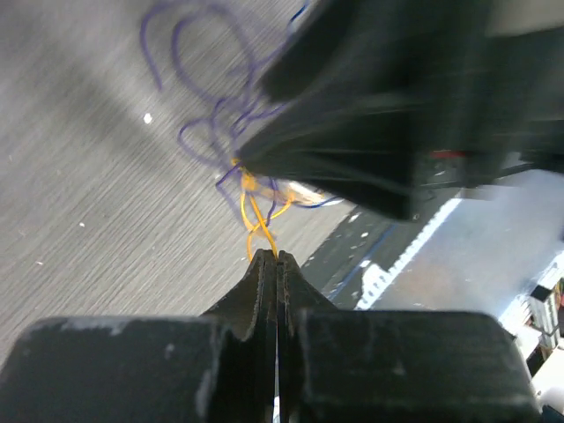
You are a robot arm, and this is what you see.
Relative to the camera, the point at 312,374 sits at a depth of thirty-two millimetres.
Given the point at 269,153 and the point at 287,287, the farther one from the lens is the point at 269,153.
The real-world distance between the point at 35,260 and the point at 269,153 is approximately one hundred eighty millimetres.
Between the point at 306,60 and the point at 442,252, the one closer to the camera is the point at 306,60.
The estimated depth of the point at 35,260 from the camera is two hundred sixteen millimetres.
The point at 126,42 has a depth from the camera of two hundred one millimetres.
